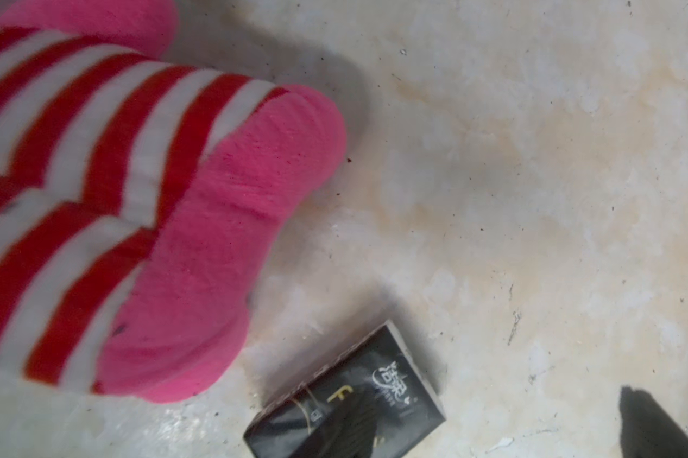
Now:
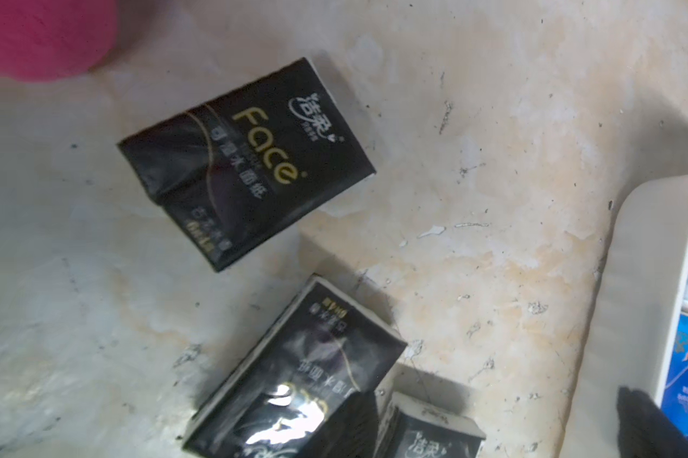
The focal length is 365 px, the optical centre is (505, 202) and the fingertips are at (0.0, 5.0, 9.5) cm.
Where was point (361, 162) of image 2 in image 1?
[433, 414]
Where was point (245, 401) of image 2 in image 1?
out of view
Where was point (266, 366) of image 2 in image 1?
out of view
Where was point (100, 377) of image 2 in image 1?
out of view
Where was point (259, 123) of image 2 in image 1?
[347, 398]
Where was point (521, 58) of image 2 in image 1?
[591, 251]
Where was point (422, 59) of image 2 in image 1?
[492, 277]
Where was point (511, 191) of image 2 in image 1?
[582, 390]
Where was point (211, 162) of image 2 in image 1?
[309, 438]
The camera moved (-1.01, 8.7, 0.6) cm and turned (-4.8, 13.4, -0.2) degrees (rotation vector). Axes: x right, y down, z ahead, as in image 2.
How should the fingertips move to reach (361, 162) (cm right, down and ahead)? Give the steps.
Match in image 1: (433, 414)
Lens distortion: small
With the camera's turn undone = (433, 414) rotated by (4.8, -13.4, 0.2) degrees = (343, 389)
Disparity in y = 389 - 162 = 227 px
Pixels from centre = 389 - 202 = 187 px
Depth = (focal length * move down - pixels from centre * move ahead) / disparity = (365 * 8.7 - 187 * 0.6) / 227 = (3175.5 - 112.2) / 227 = 3063.3 / 227 = 13.5 cm
Right of the camera = (x - centre x) * depth / focal length = (361 - 505) * 13.5 / 365 = -5.3 cm
Down from the camera = (y - centre y) * depth / focal length = (162 - 202) * 13.5 / 365 = -1.5 cm
From the fingertips = (right, down, depth) - fingertips = (-5.3, -1.5, 13.5) - (0.0, 5.0, 9.5) = (-5.3, -6.5, 4.0) cm
Would the fingertips close on that exact spot? no
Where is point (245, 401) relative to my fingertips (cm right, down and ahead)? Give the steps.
Match in image 1: out of view, so can't triangulate
Depth by eye ≈ 12.4 cm
Right of the camera ≈ -8.9 cm
Down from the camera ≈ 6.4 cm
From the fingertips = (right, down, depth) - fingertips = (-8.9, 6.4, 12.4) - (0.0, 5.0, 9.5) = (-8.9, 1.4, 2.9) cm
Would the fingertips close on that exact spot? no
